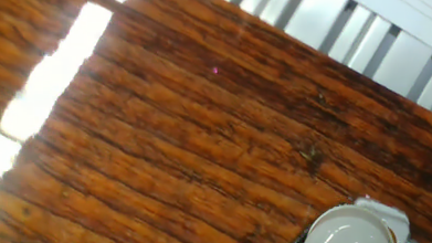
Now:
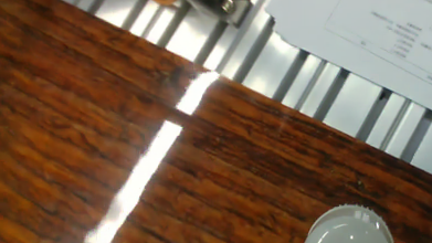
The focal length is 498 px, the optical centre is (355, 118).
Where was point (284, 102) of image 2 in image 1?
[242, 6]
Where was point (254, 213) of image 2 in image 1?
[211, 121]
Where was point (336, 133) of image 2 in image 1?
[298, 44]
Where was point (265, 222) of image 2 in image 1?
[223, 131]
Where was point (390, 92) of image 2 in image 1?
[356, 3]
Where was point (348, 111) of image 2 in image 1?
[311, 21]
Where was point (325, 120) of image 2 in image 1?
[287, 30]
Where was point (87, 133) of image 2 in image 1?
[21, 26]
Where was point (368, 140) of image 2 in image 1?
[331, 54]
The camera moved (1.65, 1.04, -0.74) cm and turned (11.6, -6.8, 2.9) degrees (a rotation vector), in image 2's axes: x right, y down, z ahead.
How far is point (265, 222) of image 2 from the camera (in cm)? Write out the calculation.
In image 1: (223, 131)
Lens distortion: small
Without the rotation = (223, 131) rotated by (-11.6, 6.8, -2.9) degrees = (285, 238)
Disparity in x = 285 − 265 = 20 px
Pixels from centre = 285 − 355 = -70 px
Depth = (focal length × move right − pixels from centre × move ahead) ÷ disparity = (498 × 1.65 − (-70) × (-0.74)) ÷ 20 = (821.7 − 51.8) ÷ 20 = 769.9 ÷ 20 = 38.5 cm
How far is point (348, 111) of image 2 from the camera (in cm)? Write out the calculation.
In image 1: (311, 21)
Lens distortion: small
Without the rotation = (311, 21) rotated by (-11.6, 6.8, -2.9) degrees = (368, 124)
Disparity in x = 368 − 348 = 20 px
Pixels from centre = 368 − 355 = 13 px
Depth = (focal length × move right − pixels from centre × move ahead) ÷ disparity = (498 × 1.65 − 13 × (-0.74)) ÷ 20 = (821.7 − (-9.62)) ÷ 20 = 831.32 ÷ 20 = 41.6 cm
